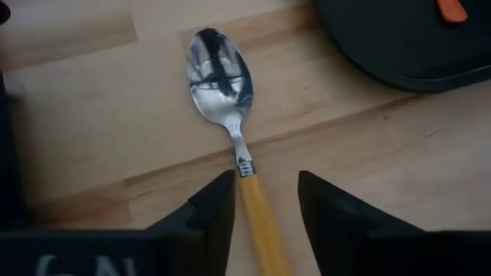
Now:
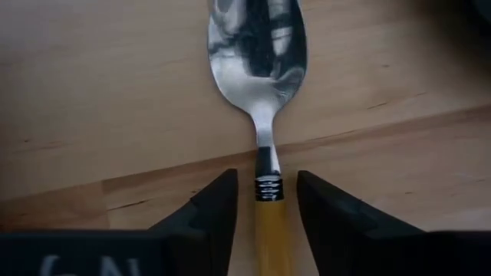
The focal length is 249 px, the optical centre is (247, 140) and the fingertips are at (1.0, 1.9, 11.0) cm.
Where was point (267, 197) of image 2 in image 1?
[245, 174]
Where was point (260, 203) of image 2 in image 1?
[242, 179]
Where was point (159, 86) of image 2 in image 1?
[160, 113]
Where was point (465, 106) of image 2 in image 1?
[357, 110]
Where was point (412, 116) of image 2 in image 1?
[325, 119]
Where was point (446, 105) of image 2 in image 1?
[345, 111]
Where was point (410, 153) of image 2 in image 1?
[327, 143]
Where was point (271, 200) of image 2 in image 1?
[248, 175]
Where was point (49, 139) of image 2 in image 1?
[83, 154]
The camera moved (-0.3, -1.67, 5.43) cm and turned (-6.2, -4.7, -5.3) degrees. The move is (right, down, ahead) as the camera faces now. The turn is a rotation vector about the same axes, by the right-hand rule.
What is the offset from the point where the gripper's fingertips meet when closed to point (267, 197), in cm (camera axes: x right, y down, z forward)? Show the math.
Match in image 1: (245, 174)
Lens distortion: small
Corrected for the turn = (245, 174) rotated by (6.2, 4.7, 5.3) degrees = (264, 148)
Parallax in y = 148 - 197 = -49 px
Pixels from centre = 148 - 140 = 8 px
Depth = (focal length * move down - pixels from centre * move ahead) / parallax = (249 * (-1.67) - 8 * 5.43) / (-49) = (-415.83 - 43.44) / (-49) = -459.27 / (-49) = 9.4 cm
Right of the camera = (x - centre x) * depth / focal length = (267 - 247) * 9.4 / 249 = 0.8 cm
Down from the camera = (y - centre y) * depth / focal length = (197 - 140) * 9.4 / 249 = 2.2 cm
Offset = (right, down, depth) - fingertips = (0.8, 2.2, 9.4) - (1.0, 1.9, 11.0) = (-0.2, 0.3, -1.6) cm
If I closed now, would that point be between the fingertips? yes
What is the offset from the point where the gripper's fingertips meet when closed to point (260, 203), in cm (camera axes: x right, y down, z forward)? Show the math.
Match in image 1: (242, 179)
Lens distortion: small
Corrected for the turn = (242, 179) rotated by (6.2, 4.7, 5.3) degrees = (260, 152)
Parallax in y = 152 - 203 = -51 px
Pixels from centre = 152 - 140 = 12 px
Depth = (focal length * move down - pixels from centre * move ahead) / parallax = (249 * (-1.67) - 12 * 5.43) / (-51) = (-415.83 - 65.16) / (-51) = -480.99 / (-51) = 9.4 cm
Right of the camera = (x - centre x) * depth / focal length = (260 - 247) * 9.4 / 249 = 0.5 cm
Down from the camera = (y - centre y) * depth / focal length = (203 - 140) * 9.4 / 249 = 2.4 cm
Offset = (right, down, depth) - fingertips = (0.5, 2.4, 9.4) - (1.0, 1.9, 11.0) = (-0.5, 0.5, -1.6) cm
If I closed now, would that point be between the fingertips? yes
